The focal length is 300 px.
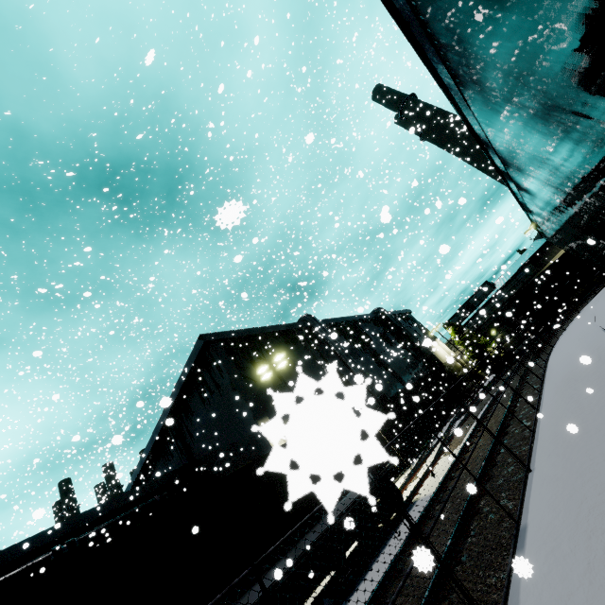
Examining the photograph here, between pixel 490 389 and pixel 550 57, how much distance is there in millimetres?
26663

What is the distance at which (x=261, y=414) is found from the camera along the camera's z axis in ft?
66.5

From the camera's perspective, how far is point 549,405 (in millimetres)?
9312

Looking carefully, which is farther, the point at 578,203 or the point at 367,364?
the point at 367,364

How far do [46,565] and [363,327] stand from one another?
1363 inches

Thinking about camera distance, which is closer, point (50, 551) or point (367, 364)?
point (50, 551)

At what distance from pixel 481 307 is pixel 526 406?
1733 inches

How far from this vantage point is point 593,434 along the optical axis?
591 cm

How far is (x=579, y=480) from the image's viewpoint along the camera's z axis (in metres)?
4.73

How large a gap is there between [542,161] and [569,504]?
487cm

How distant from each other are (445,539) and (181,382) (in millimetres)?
22384

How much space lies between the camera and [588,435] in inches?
234

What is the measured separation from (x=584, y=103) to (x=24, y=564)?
2672 centimetres

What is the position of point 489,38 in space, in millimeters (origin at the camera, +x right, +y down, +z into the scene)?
(941, -1331, 1524)

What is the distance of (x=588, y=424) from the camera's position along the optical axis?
6379 millimetres

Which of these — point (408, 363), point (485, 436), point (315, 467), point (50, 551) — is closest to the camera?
point (315, 467)

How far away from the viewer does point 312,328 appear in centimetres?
3256

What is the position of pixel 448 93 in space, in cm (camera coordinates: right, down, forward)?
(128, -184, 266)

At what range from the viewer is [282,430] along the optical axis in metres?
0.45

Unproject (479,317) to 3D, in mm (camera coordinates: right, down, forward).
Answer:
(29077, 2404, 49625)

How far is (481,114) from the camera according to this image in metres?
2.64

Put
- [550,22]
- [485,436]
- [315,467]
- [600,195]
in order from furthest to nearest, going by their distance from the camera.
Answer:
[485,436] → [600,195] → [550,22] → [315,467]

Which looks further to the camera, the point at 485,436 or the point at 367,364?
the point at 367,364
